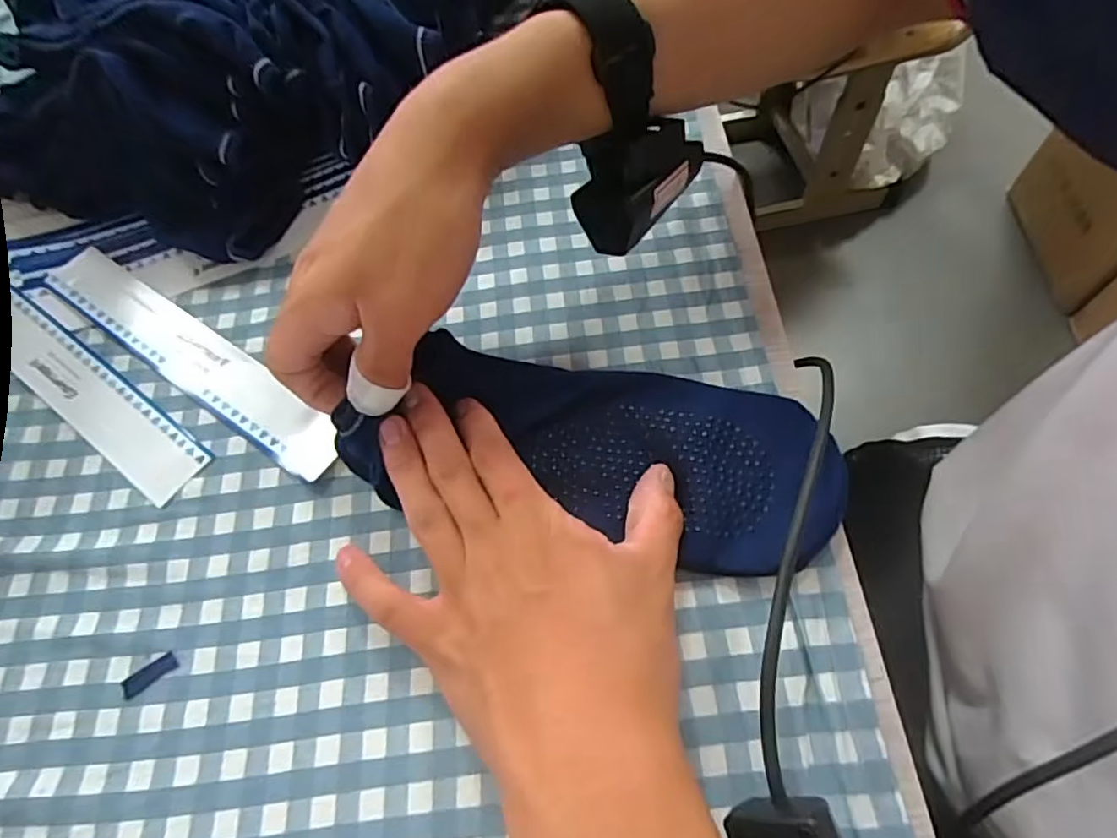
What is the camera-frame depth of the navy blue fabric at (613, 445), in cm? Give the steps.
Opposite edges: (335, 409), (843, 513)
Real size parallel to the image plane ≈ 23.4 cm
Apparent size = √((843 − 335)² + (513 − 409)²) = 519 px
Focal length ≈ 610 px
Depth = focal length × real size / apparent size = 610 × 23.4 / 519 = 27.5 cm
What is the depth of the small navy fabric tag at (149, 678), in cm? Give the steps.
Opposite edges: (122, 693), (176, 656)
Real size parallel to the image plane ≈ 2.7 cm
Apparent size = √((176 − 122)² + (693 − 656)²) = 65 px
Depth = focal length × real size / apparent size = 610 × 2.7 / 65 = 25.3 cm
